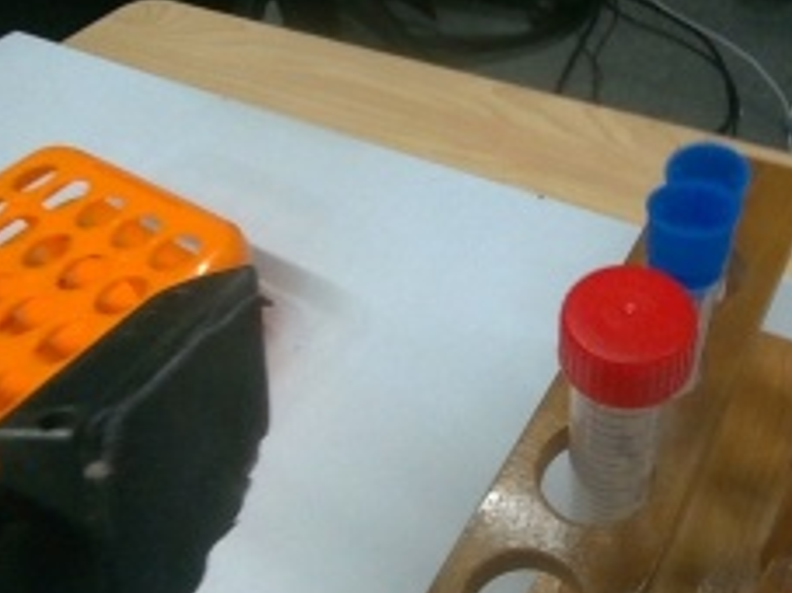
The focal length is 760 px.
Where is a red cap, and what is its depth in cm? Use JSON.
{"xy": [626, 340], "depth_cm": 11.1}
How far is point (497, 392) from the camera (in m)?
0.26
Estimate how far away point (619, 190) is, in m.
0.36
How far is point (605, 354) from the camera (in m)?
0.11
